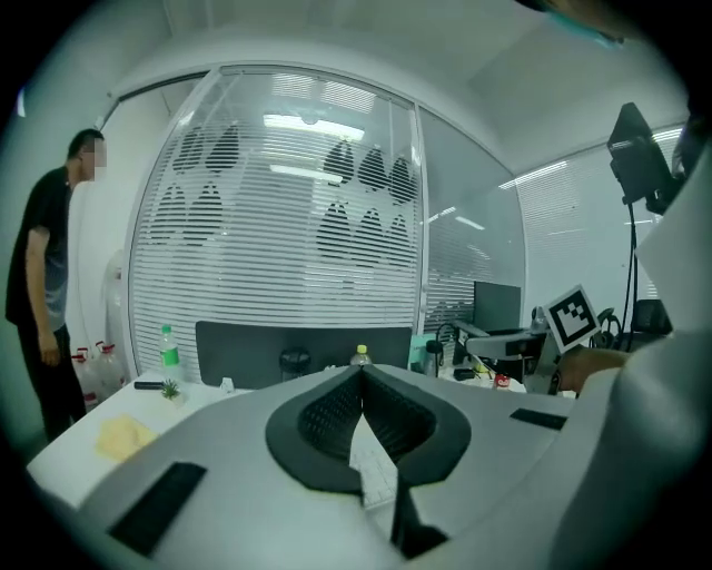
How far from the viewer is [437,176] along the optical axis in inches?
30.24

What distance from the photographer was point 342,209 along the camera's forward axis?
647mm

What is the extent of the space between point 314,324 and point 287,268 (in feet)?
0.737

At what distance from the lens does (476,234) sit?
86.2 centimetres

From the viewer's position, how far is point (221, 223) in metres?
0.490

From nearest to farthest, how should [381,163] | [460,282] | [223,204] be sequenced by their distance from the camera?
[223,204] < [381,163] < [460,282]

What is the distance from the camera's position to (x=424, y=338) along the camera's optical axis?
2.247 feet

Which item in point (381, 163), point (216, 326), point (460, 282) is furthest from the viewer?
point (460, 282)

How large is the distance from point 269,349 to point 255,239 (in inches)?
15.01

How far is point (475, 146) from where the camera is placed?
2.944ft

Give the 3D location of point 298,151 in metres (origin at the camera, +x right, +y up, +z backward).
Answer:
(-0.242, 0.553, -0.573)

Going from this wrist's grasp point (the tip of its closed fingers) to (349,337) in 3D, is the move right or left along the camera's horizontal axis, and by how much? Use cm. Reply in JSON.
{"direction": "left", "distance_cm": 3.2}

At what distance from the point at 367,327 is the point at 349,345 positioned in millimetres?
91

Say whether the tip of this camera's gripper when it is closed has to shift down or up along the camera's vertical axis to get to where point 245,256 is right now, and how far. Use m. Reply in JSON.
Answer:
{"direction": "up", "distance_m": 0.151}

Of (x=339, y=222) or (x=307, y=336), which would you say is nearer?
(x=307, y=336)

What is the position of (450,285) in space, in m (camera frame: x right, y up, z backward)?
(0.477, -0.006, -0.795)

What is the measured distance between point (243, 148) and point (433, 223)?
35.93 inches

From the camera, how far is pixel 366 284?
2.203 feet

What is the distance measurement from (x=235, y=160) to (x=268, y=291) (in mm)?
545

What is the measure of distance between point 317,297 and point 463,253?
2.598 ft

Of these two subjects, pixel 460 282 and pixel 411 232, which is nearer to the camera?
pixel 411 232

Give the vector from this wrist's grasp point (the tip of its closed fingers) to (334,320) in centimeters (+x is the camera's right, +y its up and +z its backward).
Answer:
(-9.3, -8.2, -51.2)

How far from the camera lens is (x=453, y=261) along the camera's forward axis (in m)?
0.799

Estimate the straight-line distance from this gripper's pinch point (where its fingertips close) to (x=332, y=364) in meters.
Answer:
0.509

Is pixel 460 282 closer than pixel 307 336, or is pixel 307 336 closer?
pixel 307 336

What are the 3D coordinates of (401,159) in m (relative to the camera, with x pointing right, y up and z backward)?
(0.225, 0.635, -0.725)

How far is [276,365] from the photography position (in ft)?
1.628
